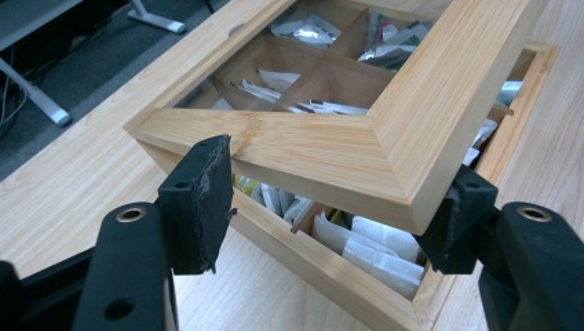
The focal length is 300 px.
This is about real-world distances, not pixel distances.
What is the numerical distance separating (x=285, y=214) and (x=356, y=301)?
2.61 inches

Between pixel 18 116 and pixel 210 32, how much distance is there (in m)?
1.655

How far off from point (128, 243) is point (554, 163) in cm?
30.9

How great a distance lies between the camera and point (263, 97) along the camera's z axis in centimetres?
23.5

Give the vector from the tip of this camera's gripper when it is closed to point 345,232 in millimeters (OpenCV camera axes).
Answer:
(20, 31, 53)

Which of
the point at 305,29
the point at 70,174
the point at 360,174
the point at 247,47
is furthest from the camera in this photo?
the point at 70,174

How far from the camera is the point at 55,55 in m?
1.764

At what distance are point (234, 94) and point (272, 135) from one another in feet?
0.481

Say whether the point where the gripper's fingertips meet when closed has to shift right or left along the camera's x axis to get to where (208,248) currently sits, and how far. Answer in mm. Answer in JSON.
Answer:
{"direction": "left", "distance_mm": 34}

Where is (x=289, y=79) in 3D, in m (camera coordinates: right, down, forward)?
(-0.001, -0.078, 0.272)

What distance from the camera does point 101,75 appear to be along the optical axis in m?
1.609

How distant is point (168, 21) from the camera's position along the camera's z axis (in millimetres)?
1729

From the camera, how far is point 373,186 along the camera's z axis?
7.7cm

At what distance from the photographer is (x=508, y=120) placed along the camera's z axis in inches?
7.28

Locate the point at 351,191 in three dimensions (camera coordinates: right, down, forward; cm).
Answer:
(1.6, 0.7, 7.9)

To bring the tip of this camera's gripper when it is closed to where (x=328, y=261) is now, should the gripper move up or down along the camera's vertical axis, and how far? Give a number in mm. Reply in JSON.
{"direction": "down", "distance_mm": 43}

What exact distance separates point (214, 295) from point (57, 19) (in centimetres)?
220.2

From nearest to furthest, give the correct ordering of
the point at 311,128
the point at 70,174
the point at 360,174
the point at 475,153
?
the point at 360,174, the point at 311,128, the point at 475,153, the point at 70,174

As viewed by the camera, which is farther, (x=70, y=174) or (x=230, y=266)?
(x=70, y=174)

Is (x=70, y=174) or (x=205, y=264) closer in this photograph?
(x=205, y=264)

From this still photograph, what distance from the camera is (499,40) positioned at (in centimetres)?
8.9

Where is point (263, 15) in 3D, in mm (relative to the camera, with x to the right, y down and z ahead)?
(-26, -145, 288)

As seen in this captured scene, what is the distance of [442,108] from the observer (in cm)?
8.3

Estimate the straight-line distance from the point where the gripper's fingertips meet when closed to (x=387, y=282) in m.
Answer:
0.072

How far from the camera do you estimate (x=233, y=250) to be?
0.244m

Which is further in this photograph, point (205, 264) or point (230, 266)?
point (230, 266)

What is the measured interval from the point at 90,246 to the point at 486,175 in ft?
1.037
